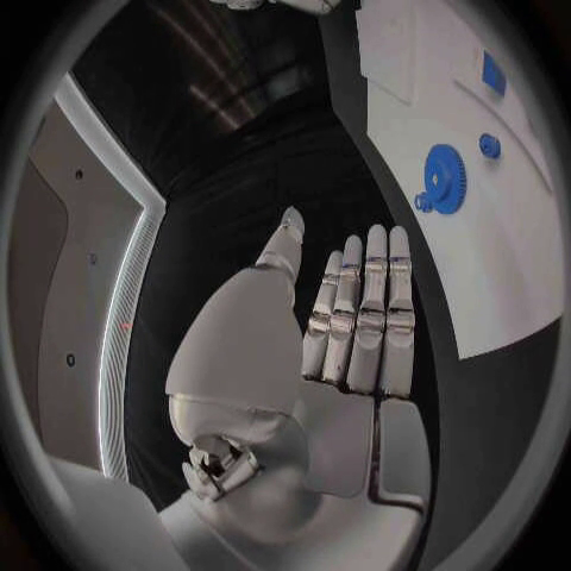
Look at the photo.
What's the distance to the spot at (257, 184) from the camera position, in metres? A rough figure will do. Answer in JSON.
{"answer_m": 0.99}
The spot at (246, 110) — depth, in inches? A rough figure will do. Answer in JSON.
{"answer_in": 35}
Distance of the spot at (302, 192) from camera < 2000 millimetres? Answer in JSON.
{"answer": true}
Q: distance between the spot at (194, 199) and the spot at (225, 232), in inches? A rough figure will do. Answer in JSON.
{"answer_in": 25}
